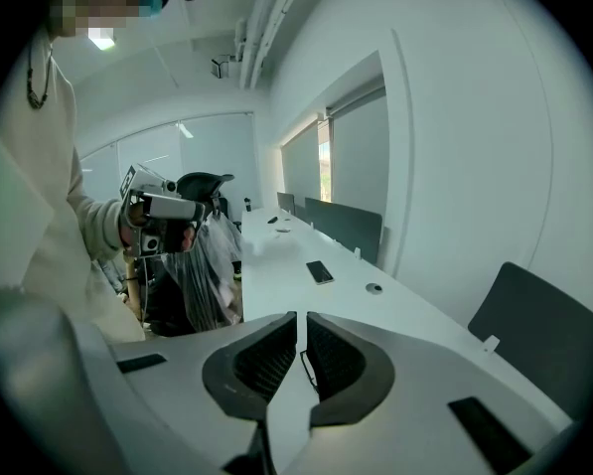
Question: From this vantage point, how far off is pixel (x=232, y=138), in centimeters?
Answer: 194.0 centimeters.

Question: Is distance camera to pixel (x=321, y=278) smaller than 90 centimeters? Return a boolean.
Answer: True

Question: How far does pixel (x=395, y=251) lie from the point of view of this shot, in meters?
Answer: 0.589 meters.

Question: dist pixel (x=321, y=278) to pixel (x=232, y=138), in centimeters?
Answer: 238.8 centimeters.

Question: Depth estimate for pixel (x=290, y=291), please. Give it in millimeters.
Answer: 561 millimeters.

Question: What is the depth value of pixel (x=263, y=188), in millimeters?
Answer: 2345 millimeters.

